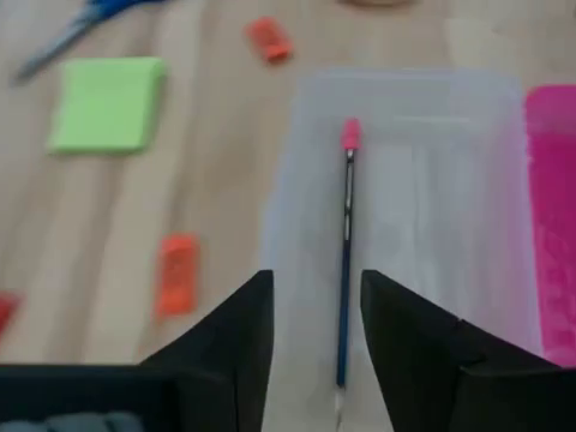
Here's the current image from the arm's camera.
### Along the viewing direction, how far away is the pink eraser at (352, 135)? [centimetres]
Maybe 26.8 cm.

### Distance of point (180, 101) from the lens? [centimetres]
Close to 29.9 cm.

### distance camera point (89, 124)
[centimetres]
Its depth is about 28.6 cm.

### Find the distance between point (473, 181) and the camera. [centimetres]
24.7 cm, roughly.

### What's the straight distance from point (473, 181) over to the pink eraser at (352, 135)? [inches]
That's roughly 3.3 in.

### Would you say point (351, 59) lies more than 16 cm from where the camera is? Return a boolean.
True

